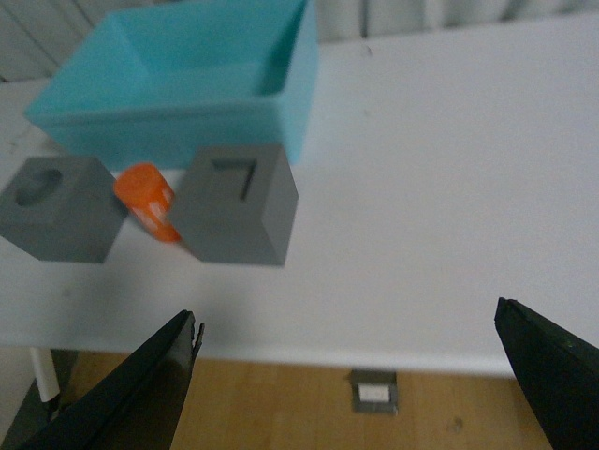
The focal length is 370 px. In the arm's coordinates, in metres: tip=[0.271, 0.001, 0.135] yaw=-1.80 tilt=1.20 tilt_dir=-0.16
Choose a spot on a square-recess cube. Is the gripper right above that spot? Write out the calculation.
Square-recess cube: pixel (235, 205)
Where the gripper would land: (363, 447)
Offset right in the image ≈ -0.089 m
Offset up in the image ≈ 0.170 m
Image right, in the arm's axes = (cos(yaw), sin(yaw)) = (cos(-1.80), sin(-1.80)) = (-0.227, -0.974)
Image up, in the arm's axes = (-sin(yaw), cos(yaw)) = (0.974, -0.227)
Move = offset right × image right + offset up × image up = -0.089 × (-0.227, -0.974) + 0.170 × (0.974, -0.227) = (0.186, 0.048) m
New position = tip + move = (0.271, 0.001) + (0.186, 0.048) = (0.457, 0.049) m
Distance to move = √(0.186² + 0.048²) = 0.192 m
Lined up (within 0.02 m)? 0.192 ≥ 0.02, so no
